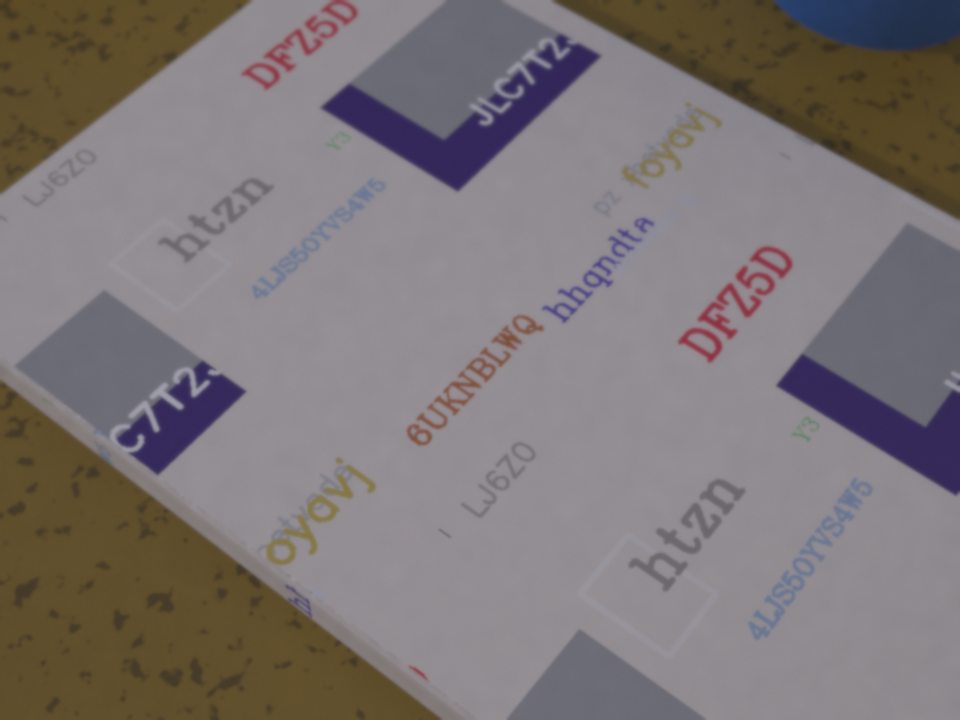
Measured from the camera, the spot at pixel 490,296 is thirty-one centimetres away.
Measured from the camera, the spot at pixel 130,527 is twenty-eight centimetres away.
Measured from the camera, the spot at pixel 345,10 is thirty-five centimetres away.
